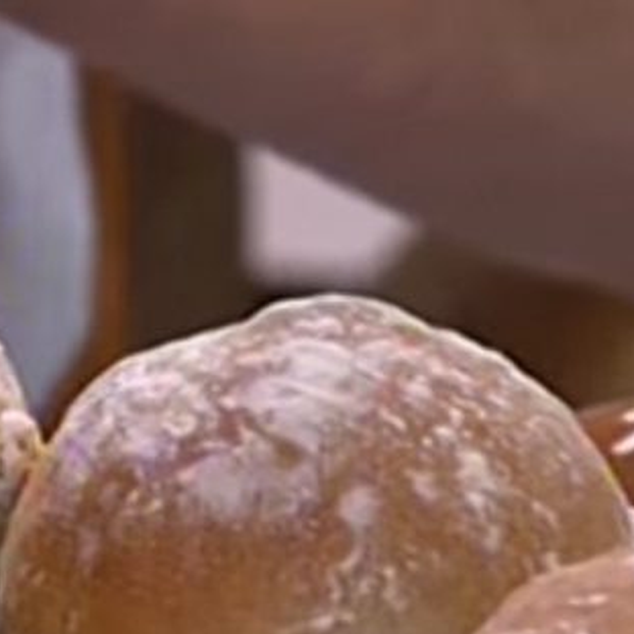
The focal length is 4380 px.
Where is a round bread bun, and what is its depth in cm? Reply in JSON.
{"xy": [294, 535], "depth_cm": 63.9}
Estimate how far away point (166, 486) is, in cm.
64.8
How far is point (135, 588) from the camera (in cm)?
64.4
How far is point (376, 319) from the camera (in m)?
0.669
